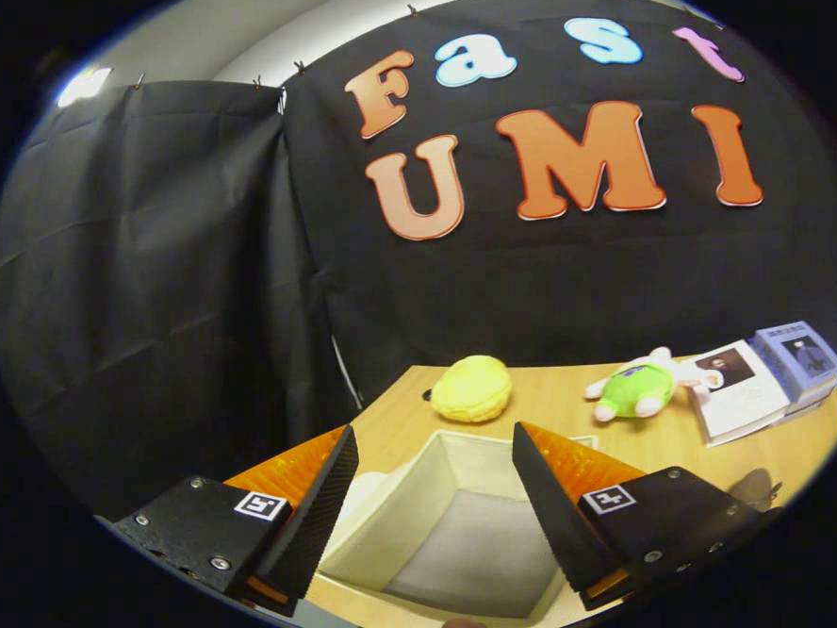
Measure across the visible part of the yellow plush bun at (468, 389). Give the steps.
Physical size ≈ 14.8 cm
Edges: (432, 389), (512, 389)
Size in the image = 512 − 432 = 80 px
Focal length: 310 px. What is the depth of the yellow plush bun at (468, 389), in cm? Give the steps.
Depth = focal length × physical size ÷ size in the image = 310 × 14.8 ÷ 80 = 57.4 cm
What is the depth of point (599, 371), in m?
0.60
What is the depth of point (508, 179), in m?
0.66
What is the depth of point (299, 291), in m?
0.90
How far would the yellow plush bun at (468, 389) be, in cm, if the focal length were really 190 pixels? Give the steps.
Depth = focal length × physical size ÷ size in the image = 190 × 14.8 ÷ 80 = 35.1 cm
